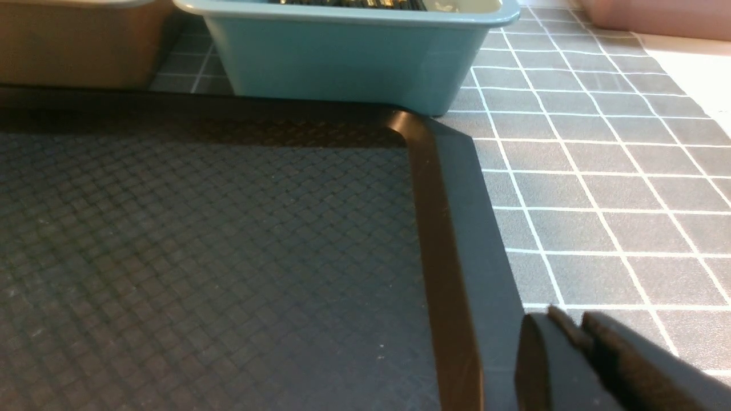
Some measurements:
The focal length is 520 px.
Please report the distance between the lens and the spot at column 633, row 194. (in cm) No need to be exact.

36

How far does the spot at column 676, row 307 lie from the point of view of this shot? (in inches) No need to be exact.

11

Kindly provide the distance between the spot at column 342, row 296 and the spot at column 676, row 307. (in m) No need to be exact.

0.18

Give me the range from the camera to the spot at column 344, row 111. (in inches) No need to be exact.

16

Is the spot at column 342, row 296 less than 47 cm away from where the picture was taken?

yes

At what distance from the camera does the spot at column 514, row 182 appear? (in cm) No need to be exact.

37

